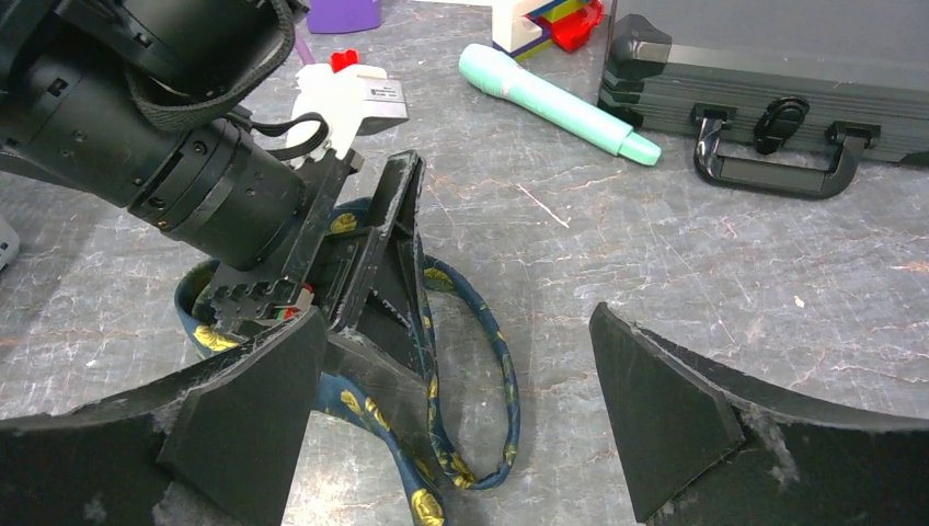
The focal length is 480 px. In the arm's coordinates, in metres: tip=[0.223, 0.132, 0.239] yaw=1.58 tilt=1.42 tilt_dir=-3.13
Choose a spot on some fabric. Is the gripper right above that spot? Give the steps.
Fabric: pixel (343, 400)
Where the gripper would land: (480, 445)
Offset right in the picture ≈ -0.094 m
Offset up in the picture ≈ 0.024 m
Picture right, in the arm's axes = (cos(yaw), sin(yaw)) = (cos(1.58), sin(1.58)) = (-0.009, 1.000)
Picture up, in the arm's axes = (-sin(yaw), cos(yaw)) = (-1.000, -0.009)
Move = offset right * picture right + offset up * picture up = -0.094 * (-0.009, 1.000) + 0.024 * (-1.000, -0.009) = (-0.023, -0.094) m
New position = tip + move = (0.223, 0.132) + (-0.023, -0.094) = (0.200, 0.038) m
Length of the move = sqrt((-0.023)^2 + (-0.094)^2) = 0.097 m
Lined up (within 0.02 m)? 0.097 >= 0.02, so no
